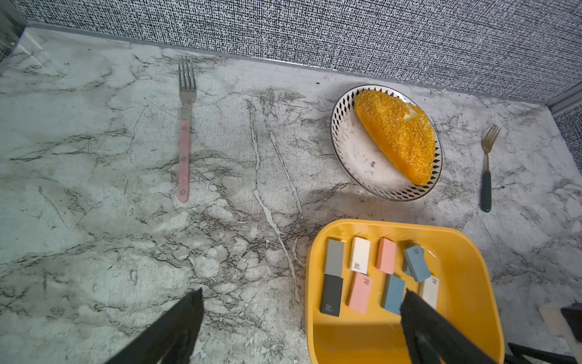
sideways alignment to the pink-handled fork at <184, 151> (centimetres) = 16.3 to the left
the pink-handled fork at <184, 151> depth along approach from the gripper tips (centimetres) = 22.0
